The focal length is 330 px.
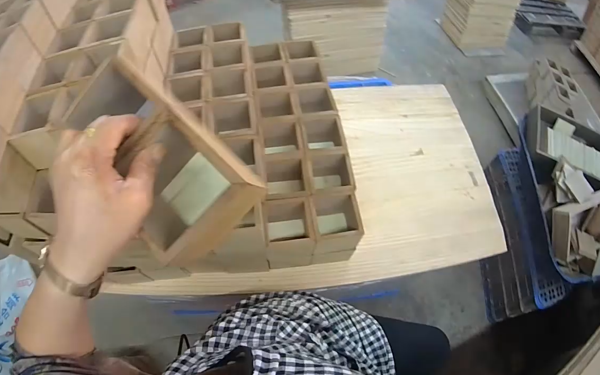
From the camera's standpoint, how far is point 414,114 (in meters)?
0.920

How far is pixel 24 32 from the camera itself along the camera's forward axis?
347mm

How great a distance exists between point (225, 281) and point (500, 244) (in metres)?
0.720

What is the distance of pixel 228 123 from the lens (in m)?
0.632

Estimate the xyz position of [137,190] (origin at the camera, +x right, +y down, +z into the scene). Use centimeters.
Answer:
(-11.1, 0.3, 20.5)

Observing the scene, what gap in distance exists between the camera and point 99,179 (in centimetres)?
18.1

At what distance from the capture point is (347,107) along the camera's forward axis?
0.924 metres

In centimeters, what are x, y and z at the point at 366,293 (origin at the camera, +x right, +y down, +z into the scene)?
(24.3, 36.8, 109.0)

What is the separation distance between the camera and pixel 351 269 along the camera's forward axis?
28.76 inches

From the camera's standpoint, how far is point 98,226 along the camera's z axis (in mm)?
187

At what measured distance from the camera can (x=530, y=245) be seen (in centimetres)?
87.0

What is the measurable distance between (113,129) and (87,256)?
93 mm

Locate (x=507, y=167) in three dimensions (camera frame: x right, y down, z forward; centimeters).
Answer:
(76.3, -5.8, 100.5)

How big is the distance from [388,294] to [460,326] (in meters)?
0.339

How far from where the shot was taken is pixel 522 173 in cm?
96.0
